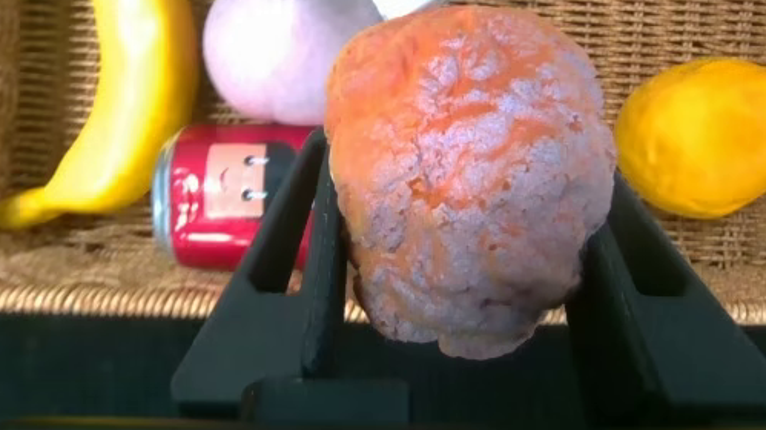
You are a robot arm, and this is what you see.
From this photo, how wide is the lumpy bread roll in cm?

~5.3 cm

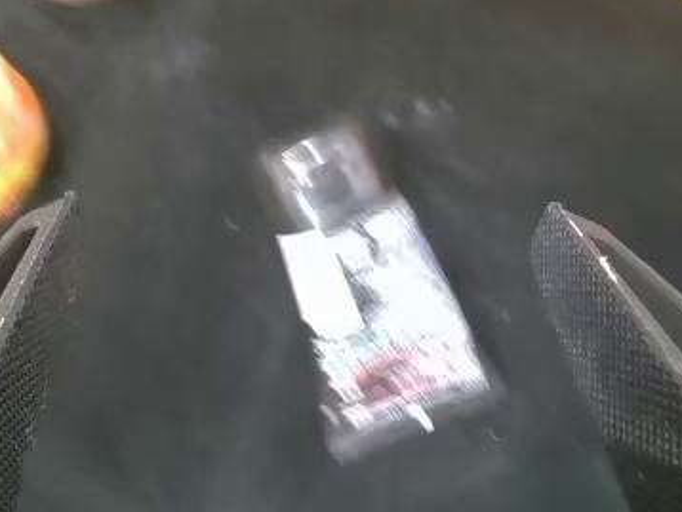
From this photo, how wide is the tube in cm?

~5.4 cm

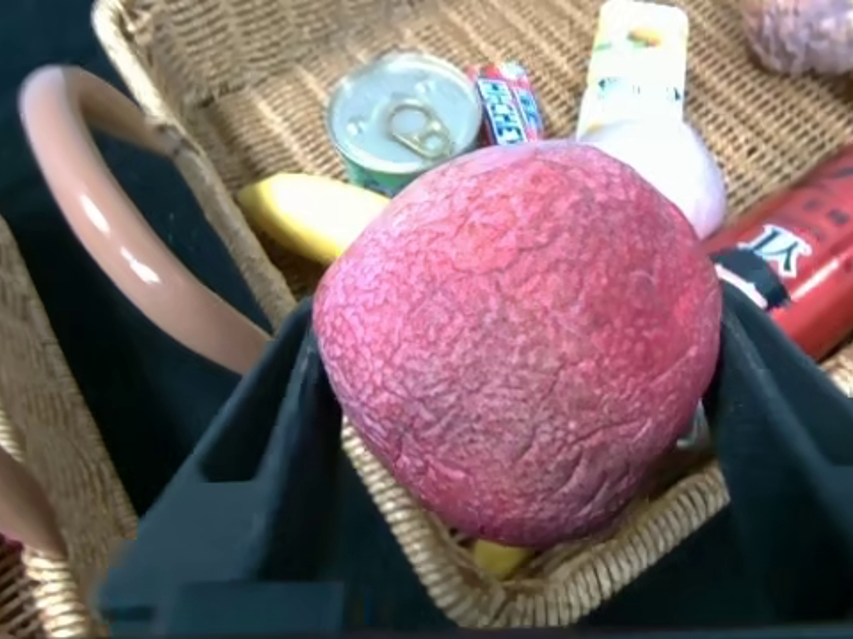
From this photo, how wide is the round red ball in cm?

~6.2 cm

